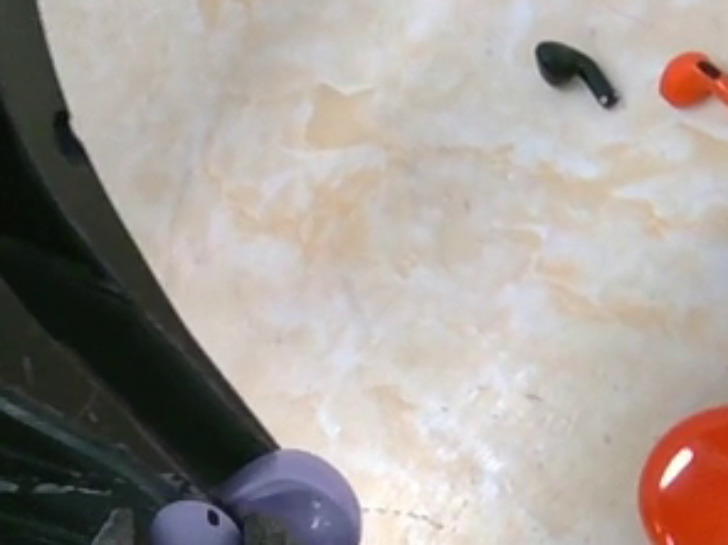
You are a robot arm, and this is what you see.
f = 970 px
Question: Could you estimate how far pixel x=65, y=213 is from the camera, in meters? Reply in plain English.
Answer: Pixel x=65, y=213 sits 0.144 m from the camera.

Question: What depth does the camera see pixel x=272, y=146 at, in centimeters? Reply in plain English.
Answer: The z-distance from the camera to pixel x=272, y=146 is 41.6 cm.

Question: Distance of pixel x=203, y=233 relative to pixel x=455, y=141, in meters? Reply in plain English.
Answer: The direct distance between pixel x=455, y=141 and pixel x=203, y=233 works out to 0.118 m.

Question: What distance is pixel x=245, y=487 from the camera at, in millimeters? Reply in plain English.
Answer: The z-distance from the camera to pixel x=245, y=487 is 161 mm.

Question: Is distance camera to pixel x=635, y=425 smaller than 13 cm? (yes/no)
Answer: no

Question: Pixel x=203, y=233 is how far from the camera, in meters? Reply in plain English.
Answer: The distance between the lens and pixel x=203, y=233 is 0.419 m.

